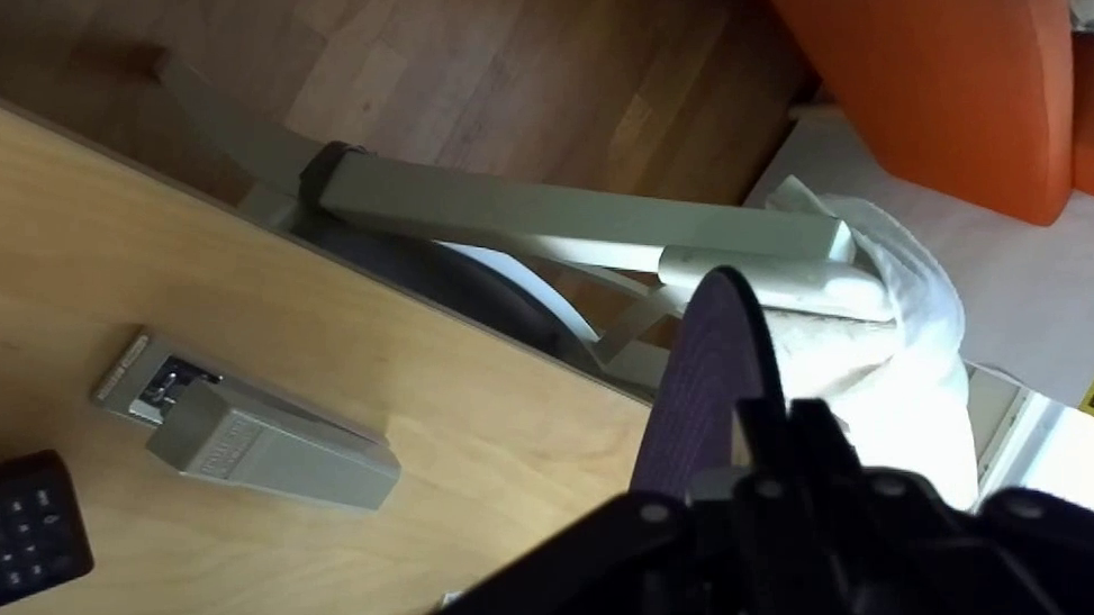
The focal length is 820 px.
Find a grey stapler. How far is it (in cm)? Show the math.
Pixel: (244, 436)
Edge pixels: (105, 375), (384, 499)
Apparent size = sqrt((384 - 105)**2 + (499 - 375)**2) = 305 px
True size ~ 13.9 cm
Depth = focal length * true size / apparent size = 820 * 13.9 / 305 = 37.4 cm
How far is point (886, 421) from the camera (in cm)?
52.6
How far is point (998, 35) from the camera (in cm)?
99.3
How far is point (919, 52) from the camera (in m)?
1.132
